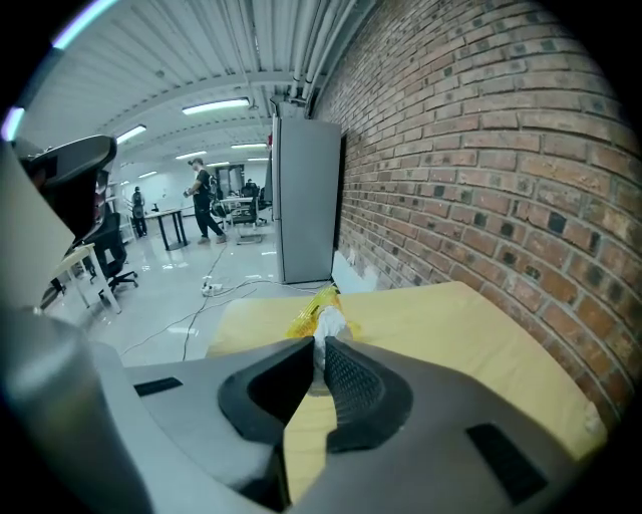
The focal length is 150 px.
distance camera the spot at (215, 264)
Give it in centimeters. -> About 187.1 centimeters.
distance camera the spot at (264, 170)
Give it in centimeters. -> About 413.4 centimeters.
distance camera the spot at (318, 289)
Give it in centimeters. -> About 150.2 centimeters.
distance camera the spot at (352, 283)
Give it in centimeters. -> About 119.6 centimeters.
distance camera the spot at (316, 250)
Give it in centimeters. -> About 146.0 centimeters.
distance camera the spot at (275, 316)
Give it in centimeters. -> About 23.9 centimeters.
